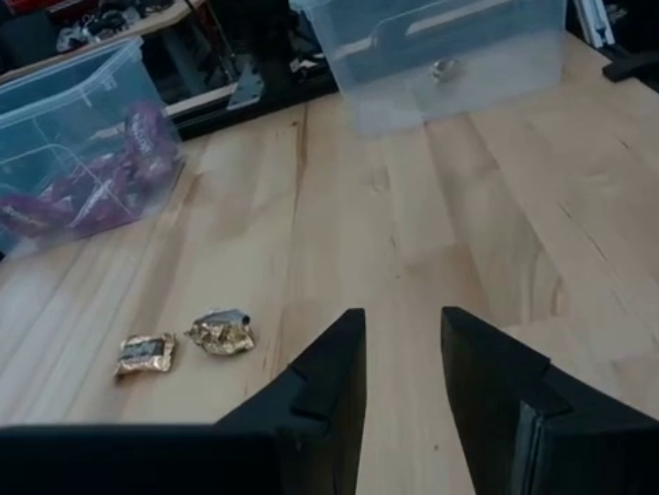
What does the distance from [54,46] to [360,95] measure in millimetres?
2615

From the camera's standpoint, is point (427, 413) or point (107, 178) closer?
point (427, 413)

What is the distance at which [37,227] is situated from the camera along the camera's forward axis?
518mm

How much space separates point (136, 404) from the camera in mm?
307

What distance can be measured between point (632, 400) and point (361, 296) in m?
0.167

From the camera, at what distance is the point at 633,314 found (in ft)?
0.752

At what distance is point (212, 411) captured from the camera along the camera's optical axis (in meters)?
0.281

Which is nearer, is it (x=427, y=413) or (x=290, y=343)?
(x=427, y=413)

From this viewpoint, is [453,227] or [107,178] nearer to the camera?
[453,227]

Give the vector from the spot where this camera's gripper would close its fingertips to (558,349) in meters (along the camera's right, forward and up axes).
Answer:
(0.106, 0.122, -0.035)

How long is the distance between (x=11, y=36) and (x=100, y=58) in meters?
2.535

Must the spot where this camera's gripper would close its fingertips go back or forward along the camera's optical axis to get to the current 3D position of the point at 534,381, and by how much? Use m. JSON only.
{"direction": "back", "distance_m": 0.042}

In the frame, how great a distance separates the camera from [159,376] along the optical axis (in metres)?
0.320

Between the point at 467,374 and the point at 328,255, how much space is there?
0.895 feet

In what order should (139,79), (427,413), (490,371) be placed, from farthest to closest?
(139,79)
(427,413)
(490,371)

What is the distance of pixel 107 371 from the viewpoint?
13.44 inches

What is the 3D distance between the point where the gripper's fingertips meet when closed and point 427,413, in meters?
0.144

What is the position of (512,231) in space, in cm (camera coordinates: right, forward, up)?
(12.9, 30.4, 1.1)

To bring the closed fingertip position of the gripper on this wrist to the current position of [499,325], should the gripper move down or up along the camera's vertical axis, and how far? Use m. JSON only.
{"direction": "down", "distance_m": 0.025}

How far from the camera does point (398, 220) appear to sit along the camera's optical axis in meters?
0.356

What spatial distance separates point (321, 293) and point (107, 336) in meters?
0.188

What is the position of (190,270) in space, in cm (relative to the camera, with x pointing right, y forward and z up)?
(-12.4, 40.5, -2.0)

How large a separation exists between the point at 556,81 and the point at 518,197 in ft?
0.600

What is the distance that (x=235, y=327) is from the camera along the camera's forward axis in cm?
31.0

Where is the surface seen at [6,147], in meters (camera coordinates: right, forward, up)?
(-0.309, 0.443, 0.095)

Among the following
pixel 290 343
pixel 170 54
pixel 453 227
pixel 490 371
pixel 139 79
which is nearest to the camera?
pixel 490 371

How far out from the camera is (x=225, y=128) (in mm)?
636
